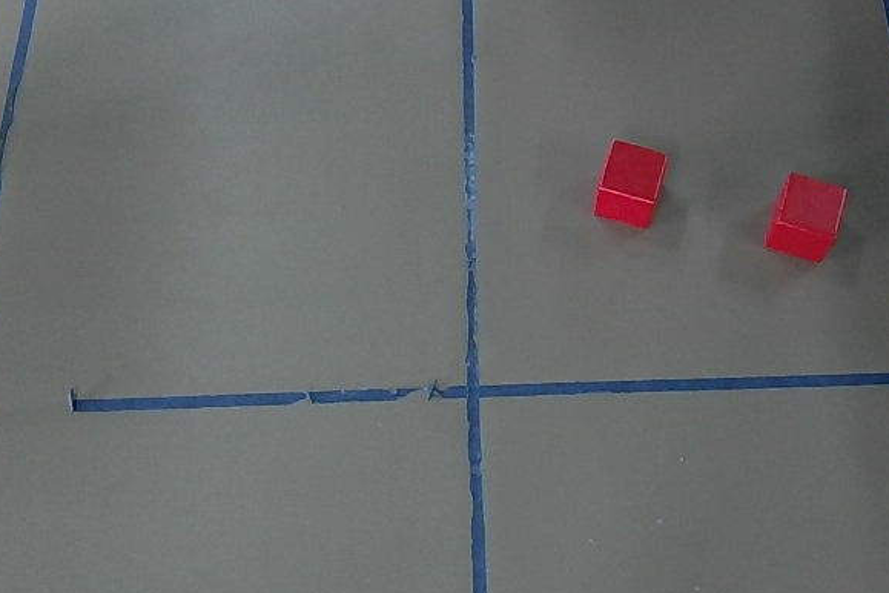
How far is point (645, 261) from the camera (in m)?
0.884
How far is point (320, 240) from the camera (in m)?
0.885
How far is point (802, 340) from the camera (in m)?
0.867
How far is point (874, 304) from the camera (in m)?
0.880
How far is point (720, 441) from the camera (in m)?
0.826
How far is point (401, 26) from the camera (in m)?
0.972
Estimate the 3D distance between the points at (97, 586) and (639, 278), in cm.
47.1
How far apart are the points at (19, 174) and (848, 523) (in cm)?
73.1
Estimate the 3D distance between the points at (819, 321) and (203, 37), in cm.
59.9
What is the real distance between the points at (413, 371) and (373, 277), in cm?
8.9
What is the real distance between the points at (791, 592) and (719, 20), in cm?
51.6
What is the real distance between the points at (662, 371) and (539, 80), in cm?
29.1
